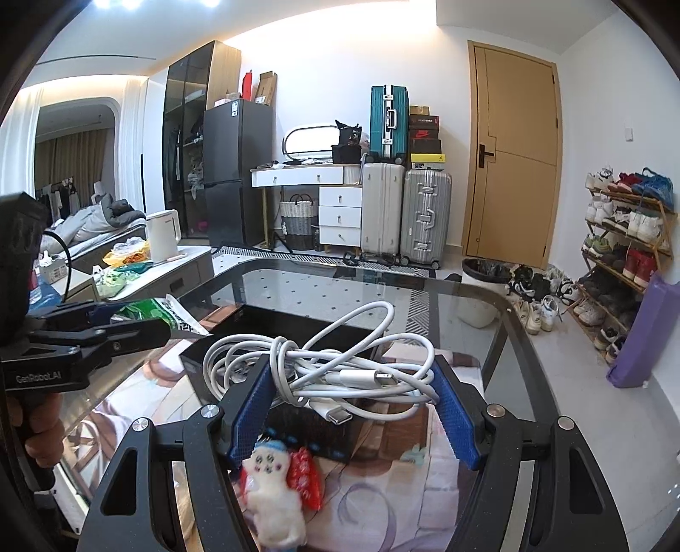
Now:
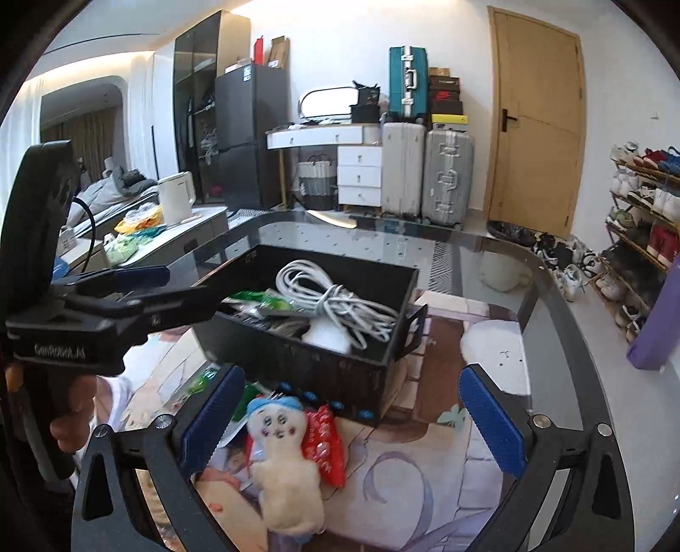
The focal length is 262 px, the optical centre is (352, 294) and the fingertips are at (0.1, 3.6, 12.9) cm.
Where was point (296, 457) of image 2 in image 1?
[282, 487]
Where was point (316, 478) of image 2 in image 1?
[299, 503]
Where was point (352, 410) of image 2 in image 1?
[327, 451]
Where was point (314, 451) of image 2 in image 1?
[296, 482]
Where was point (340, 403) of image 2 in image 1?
[317, 445]
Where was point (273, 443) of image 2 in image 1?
[263, 477]
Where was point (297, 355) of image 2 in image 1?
[281, 407]
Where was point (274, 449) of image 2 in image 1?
[265, 481]
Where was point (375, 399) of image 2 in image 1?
[344, 443]
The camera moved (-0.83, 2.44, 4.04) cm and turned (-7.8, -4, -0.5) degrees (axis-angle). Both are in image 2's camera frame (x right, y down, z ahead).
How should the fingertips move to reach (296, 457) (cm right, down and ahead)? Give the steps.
In image 1: (282, 487)
Lens distortion: too large to triangulate
Depth by eye ≈ 12.1 cm
Right of the camera ≈ -3.1 cm
Down from the camera ≈ 9.0 cm
Offset = (right, down, depth) - fingertips = (-3.1, 9.0, 12.1) - (0.1, 3.6, 12.9) = (-3.2, 5.4, -0.8) cm
Between the fingers? no
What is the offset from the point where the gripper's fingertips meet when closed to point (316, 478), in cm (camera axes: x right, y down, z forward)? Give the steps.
In image 1: (299, 503)
Lens distortion: too large to triangulate
Depth by eye ≈ 11.5 cm
Right of the camera ≈ -1.9 cm
Down from the camera ≈ 9.9 cm
Offset = (right, down, depth) - fingertips = (-1.9, 9.9, 11.5) - (0.1, 3.6, 12.9) = (-2.0, 6.3, -1.4) cm
Between the fingers? no
